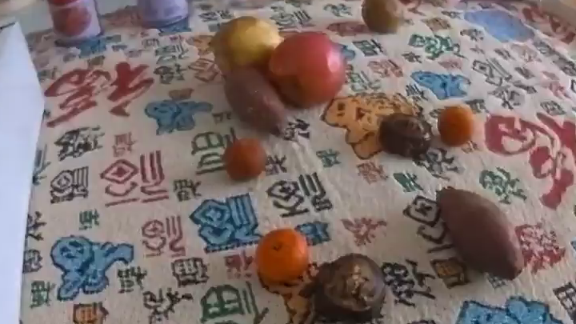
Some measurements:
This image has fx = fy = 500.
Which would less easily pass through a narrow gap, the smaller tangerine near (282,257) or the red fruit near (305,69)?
the red fruit
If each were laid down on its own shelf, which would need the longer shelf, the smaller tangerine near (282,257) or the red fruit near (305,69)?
the red fruit
